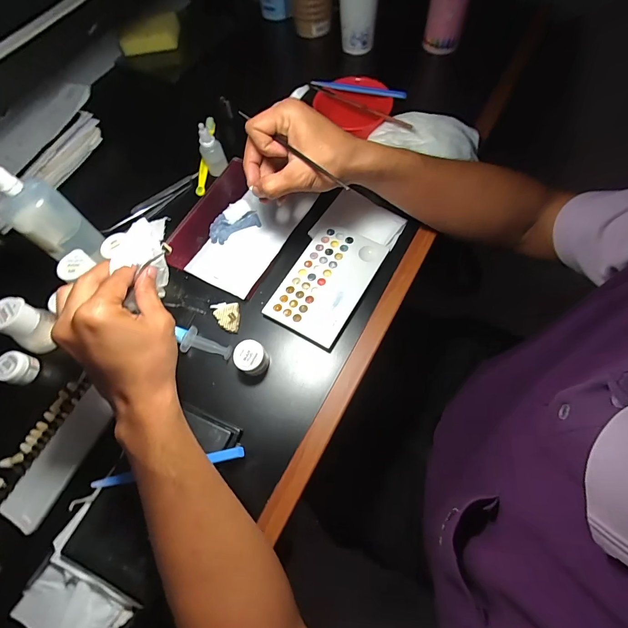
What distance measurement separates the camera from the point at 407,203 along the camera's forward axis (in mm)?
381

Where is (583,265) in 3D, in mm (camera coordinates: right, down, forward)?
(273, -49, 345)

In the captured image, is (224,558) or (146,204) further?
(146,204)

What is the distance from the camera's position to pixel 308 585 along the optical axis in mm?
487

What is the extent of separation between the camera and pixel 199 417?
0.351m

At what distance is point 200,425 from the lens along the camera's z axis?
0.345m

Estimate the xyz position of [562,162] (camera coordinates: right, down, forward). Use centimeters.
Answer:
(49.4, -30.1, 67.6)

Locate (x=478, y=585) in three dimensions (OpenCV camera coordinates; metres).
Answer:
(0.121, 0.198, 0.249)

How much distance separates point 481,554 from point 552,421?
0.117m

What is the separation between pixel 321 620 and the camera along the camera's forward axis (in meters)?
0.463

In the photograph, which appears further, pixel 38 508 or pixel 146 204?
pixel 146 204

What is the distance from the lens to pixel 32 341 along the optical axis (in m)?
0.392

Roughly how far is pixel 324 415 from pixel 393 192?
25.0 cm

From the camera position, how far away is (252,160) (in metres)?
0.362

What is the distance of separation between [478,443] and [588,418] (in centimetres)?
18.5

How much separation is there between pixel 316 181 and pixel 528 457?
30.4 centimetres

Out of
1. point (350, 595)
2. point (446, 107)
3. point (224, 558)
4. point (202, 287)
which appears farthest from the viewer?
point (446, 107)

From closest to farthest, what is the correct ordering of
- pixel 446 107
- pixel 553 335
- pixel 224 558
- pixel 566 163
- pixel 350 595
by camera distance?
pixel 224 558 < pixel 553 335 < pixel 350 595 < pixel 566 163 < pixel 446 107

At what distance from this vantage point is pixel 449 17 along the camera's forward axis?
0.537 m

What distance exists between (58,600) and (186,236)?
1.274ft

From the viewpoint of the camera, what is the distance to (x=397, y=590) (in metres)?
0.485

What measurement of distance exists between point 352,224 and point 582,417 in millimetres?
313
